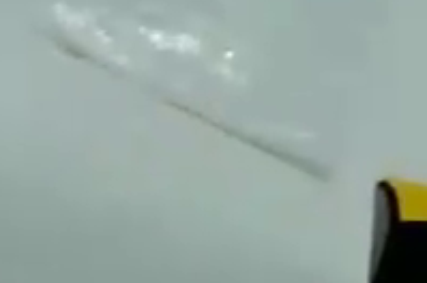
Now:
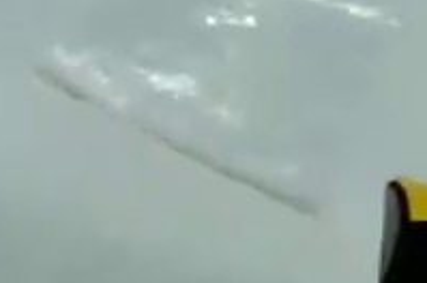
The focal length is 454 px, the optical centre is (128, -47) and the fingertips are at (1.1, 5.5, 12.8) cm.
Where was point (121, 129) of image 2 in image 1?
[123, 89]
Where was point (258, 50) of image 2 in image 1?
[263, 11]
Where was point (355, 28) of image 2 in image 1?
out of view
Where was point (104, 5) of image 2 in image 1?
out of view
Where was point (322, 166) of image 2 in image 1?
[329, 129]
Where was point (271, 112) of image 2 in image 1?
[276, 71]
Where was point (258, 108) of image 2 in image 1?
[263, 67]
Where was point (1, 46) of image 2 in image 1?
[1, 6]
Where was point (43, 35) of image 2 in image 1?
out of view
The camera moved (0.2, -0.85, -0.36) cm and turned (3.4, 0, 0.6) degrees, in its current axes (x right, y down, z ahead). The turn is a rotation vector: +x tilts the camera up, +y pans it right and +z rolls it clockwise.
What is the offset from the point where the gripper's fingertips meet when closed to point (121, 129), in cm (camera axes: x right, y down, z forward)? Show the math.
Same point in image 1: (123, 89)
Lens distortion: too large to triangulate
Depth ~ 20.1 cm
Right of the camera ~ -0.4 cm
Down from the camera ~ 8.2 cm
Offset = (right, down, depth) - fingertips = (-0.4, 8.2, 20.1) - (1.1, 5.5, 12.8) = (-1.5, 2.7, 7.3) cm
Is that point where the fingertips would close? no
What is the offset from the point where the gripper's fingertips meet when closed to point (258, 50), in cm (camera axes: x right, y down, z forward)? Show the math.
Same point in image 1: (263, 11)
Lens distortion: too large to triangulate
Depth ~ 22.8 cm
Right of the camera ~ 6.8 cm
Down from the camera ~ 5.1 cm
Offset = (right, down, depth) - fingertips = (6.8, 5.1, 22.8) - (1.1, 5.5, 12.8) = (5.7, -0.4, 10.0) cm
Is that point where the fingertips would close? no
